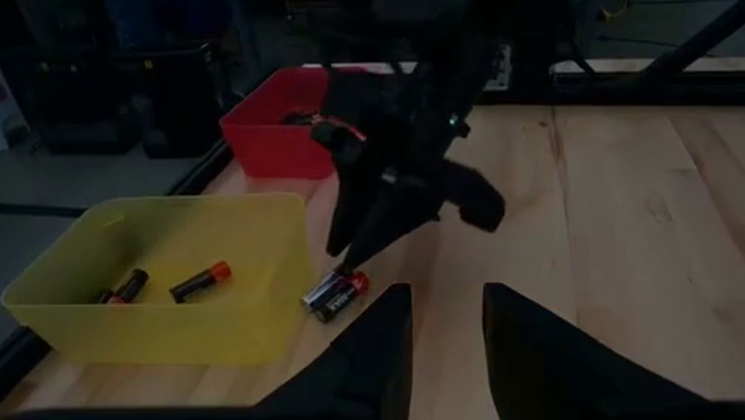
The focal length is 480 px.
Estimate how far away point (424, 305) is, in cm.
36.8
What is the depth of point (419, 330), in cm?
34.9
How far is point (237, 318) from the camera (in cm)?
30.6
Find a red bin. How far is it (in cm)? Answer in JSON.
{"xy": [275, 148], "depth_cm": 52.6}
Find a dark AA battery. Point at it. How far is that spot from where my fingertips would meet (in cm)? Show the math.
Where the fingertips would meet: at (449, 304), depth ≈ 11.0 cm
Dark AA battery: at (216, 274), depth ≈ 39.9 cm
Ahead = object depth - fingertip depth = 39.9 - 11.0 = 28.9 cm
Right of the fingertips ≈ -16.8 cm
Down from the fingertips ≈ 2.6 cm
Distance = √(ahead² + right² + down²) = √(28.9² + (-16.8)² + 2.6²) = 33.5 cm
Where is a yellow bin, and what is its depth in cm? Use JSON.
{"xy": [163, 235], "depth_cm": 41.9}
